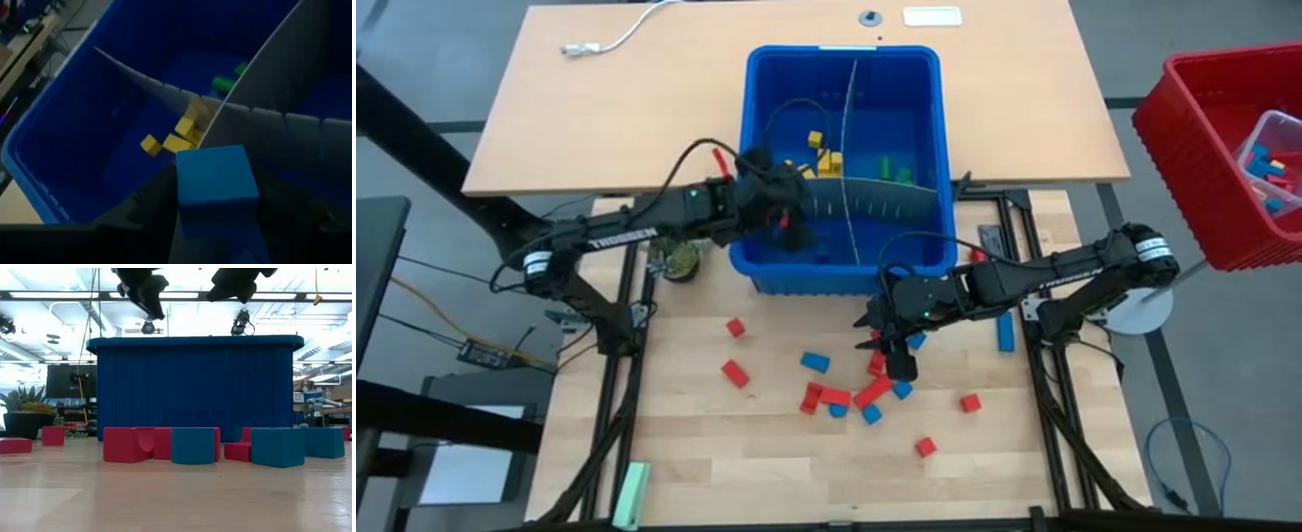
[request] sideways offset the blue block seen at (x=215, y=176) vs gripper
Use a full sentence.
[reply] The side offset from the fingertips to the blue block seen at (x=215, y=176) works out to 2 mm left.
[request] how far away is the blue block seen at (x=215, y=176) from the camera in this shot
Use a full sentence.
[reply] The depth of the blue block seen at (x=215, y=176) is 95 mm.
